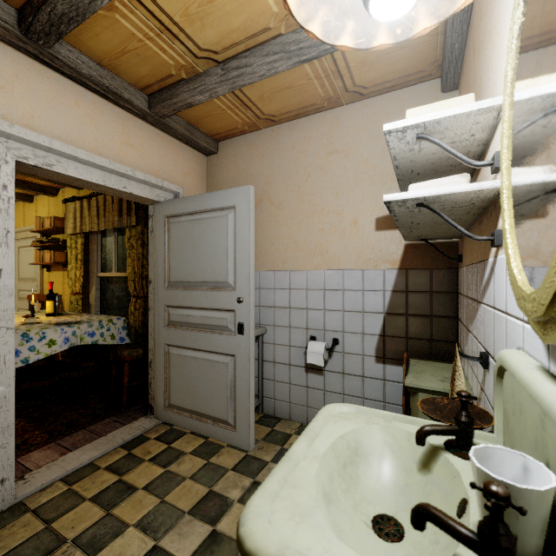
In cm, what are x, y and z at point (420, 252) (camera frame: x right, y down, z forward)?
(113, -20, 219)

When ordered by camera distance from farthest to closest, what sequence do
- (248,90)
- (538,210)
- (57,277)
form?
(57,277) → (248,90) → (538,210)

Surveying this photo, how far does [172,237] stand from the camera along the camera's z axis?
2584 mm

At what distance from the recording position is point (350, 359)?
8.03ft

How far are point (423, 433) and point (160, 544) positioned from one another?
158cm

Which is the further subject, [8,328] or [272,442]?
[272,442]

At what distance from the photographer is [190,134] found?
277 centimetres

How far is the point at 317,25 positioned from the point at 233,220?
158 centimetres

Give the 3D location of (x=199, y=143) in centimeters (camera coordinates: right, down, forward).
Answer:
(-83, -141, 292)

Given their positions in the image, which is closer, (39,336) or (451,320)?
(451,320)

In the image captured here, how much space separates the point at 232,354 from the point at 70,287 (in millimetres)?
3529

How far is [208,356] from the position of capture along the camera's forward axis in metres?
2.39

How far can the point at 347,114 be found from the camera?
2.46 metres

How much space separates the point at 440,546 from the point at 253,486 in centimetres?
163

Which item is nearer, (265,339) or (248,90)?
(248,90)

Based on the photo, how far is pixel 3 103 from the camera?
5.48ft

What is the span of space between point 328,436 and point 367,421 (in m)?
0.16

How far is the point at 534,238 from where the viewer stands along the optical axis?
527 millimetres

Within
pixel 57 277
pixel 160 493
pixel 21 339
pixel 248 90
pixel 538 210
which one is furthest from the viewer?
pixel 57 277

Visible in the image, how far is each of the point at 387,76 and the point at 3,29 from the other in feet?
8.07

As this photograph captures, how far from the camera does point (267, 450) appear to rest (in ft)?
7.36

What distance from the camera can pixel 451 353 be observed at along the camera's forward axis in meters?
2.10

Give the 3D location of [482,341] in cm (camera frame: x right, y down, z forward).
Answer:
(88, 28, 120)
